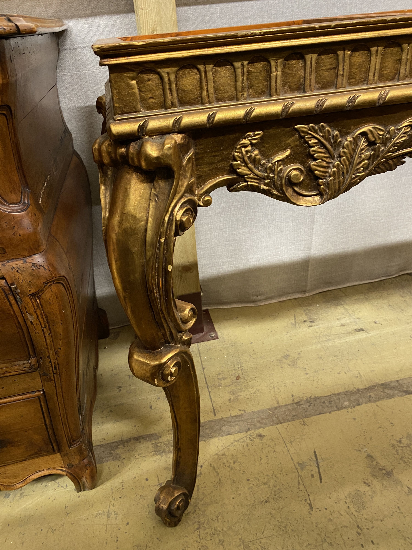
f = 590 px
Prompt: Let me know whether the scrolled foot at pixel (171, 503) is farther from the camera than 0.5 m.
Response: yes

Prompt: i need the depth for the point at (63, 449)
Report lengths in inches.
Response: 39.9

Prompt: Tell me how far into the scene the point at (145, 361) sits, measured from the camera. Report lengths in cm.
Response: 80.7

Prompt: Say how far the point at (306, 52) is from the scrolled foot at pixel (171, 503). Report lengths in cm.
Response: 70.8

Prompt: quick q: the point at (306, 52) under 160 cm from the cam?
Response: yes

